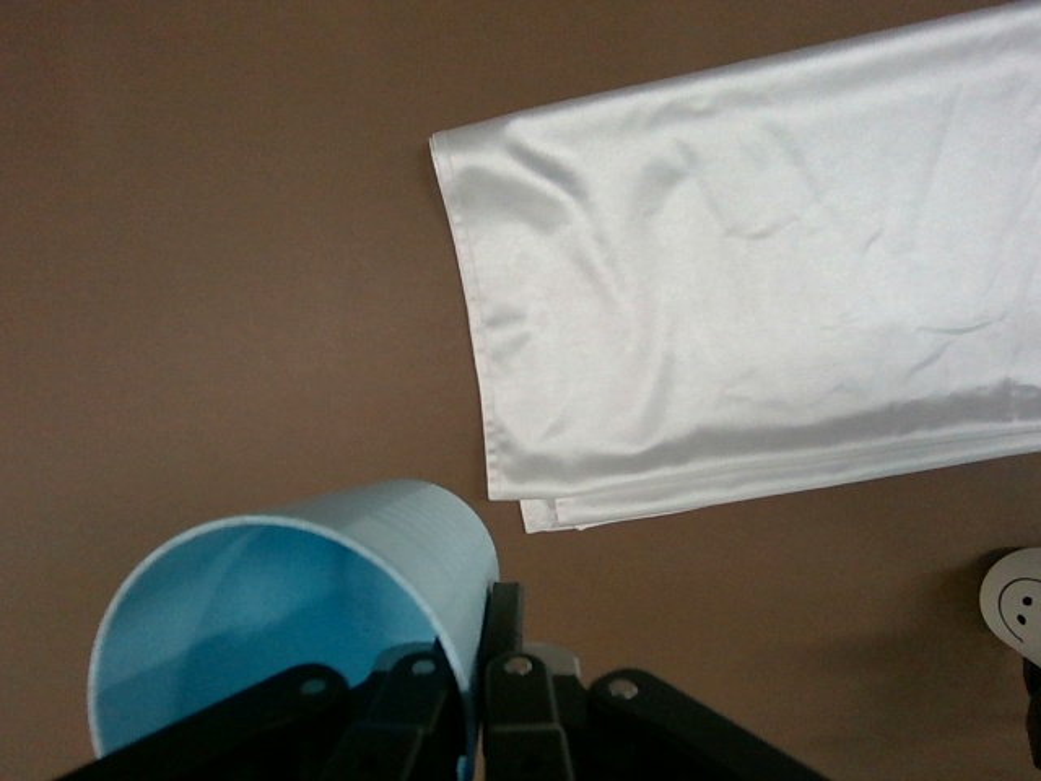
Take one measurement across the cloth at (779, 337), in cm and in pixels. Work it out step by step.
True size ≈ 34.9 cm
Endpoints: (733, 68), (805, 488)
Apparent size = √((805 − 733)² + (488 − 68)²) = 426 px
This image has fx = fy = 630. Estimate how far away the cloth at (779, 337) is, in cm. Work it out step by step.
Depth = focal length × true size / apparent size = 630 × 34.9 / 426 = 51.6 cm
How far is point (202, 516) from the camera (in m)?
0.580
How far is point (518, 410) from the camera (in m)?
0.544
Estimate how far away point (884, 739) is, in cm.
55.0
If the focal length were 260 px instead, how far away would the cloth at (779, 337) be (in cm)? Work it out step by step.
Depth = focal length × true size / apparent size = 260 × 34.9 / 426 = 21.3 cm
